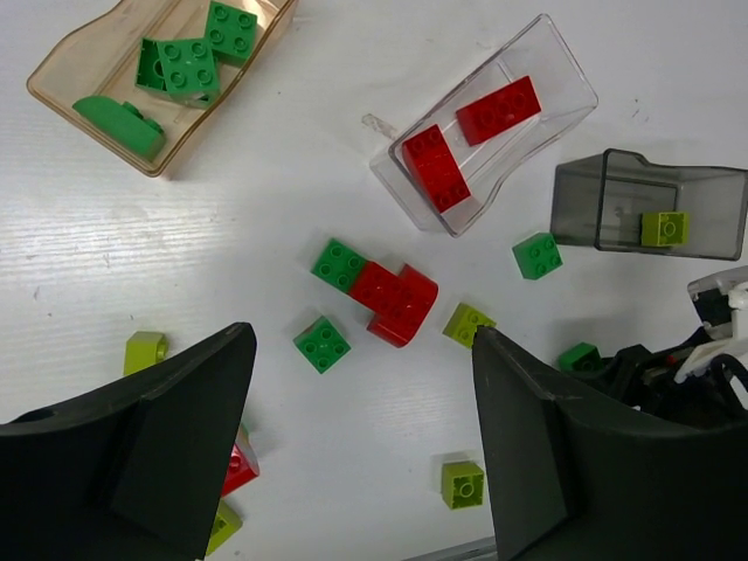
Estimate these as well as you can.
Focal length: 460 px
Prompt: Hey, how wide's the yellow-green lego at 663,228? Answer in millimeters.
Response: ~40 mm

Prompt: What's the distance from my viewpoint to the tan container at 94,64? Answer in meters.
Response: ~0.307 m

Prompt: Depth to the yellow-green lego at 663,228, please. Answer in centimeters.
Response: ~43.1 cm

